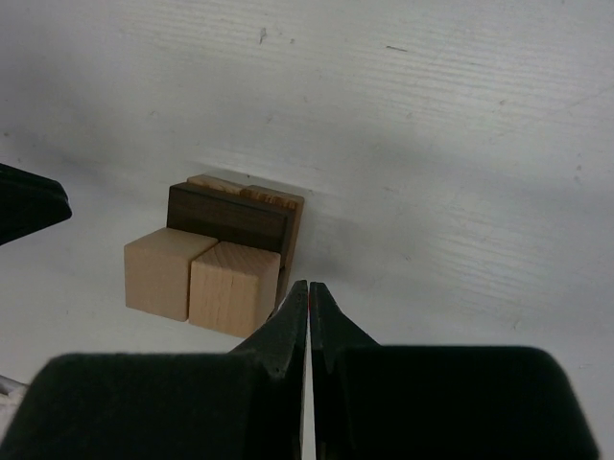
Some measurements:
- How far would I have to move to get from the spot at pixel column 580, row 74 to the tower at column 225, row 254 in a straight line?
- ~6.5 inches
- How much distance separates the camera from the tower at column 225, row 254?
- ~6.4 inches
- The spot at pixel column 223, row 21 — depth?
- ~7.0 inches
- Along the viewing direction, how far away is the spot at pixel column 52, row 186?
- ~6.6 inches
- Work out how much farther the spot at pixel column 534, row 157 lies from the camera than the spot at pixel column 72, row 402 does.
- ~5.3 inches
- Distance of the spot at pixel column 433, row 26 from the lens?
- ~6.3 inches
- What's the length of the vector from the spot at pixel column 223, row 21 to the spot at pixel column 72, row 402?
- ~7.4 inches
